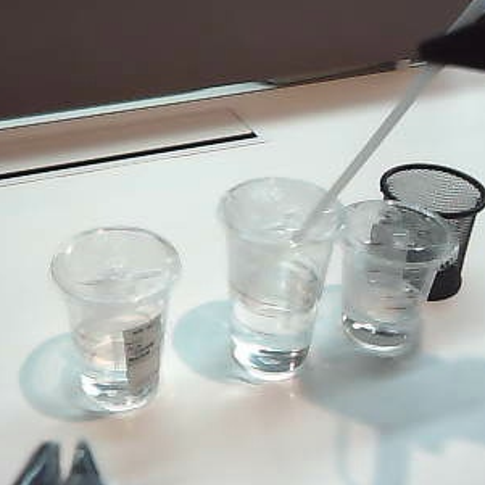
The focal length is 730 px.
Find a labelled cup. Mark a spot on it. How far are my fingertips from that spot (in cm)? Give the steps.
Where the fingertips would meet: pixel (64, 472), depth ~ 9.5 cm
Labelled cup: pixel (116, 274), depth ~ 52.8 cm
Ahead = object depth - fingertip depth = 52.8 - 9.5 = 43.3 cm
Right of the fingertips ~ -0.5 cm
Down from the fingertips ~ 3.1 cm
Distance = sqrt(ahead**2 + right**2 + down**2) = sqrt(43.3**2 + (-0.5)**2 + 3.1**2) = 43.4 cm
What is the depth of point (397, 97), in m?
1.090
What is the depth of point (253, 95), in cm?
110.5
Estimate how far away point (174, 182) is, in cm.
88.2
